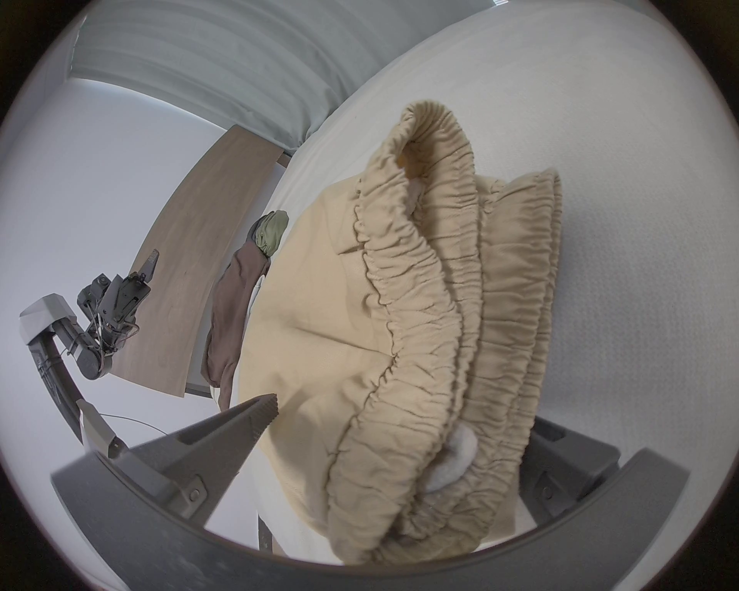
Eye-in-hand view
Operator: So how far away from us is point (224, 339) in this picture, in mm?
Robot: 379
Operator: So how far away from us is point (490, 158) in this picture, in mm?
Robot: 93
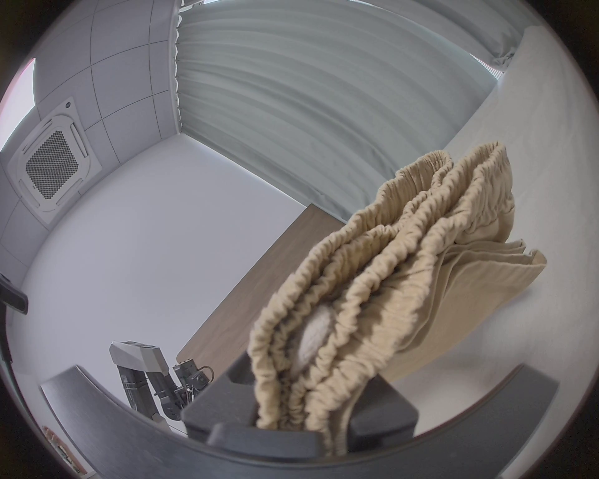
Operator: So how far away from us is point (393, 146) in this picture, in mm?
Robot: 790
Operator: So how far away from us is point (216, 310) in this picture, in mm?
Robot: 832
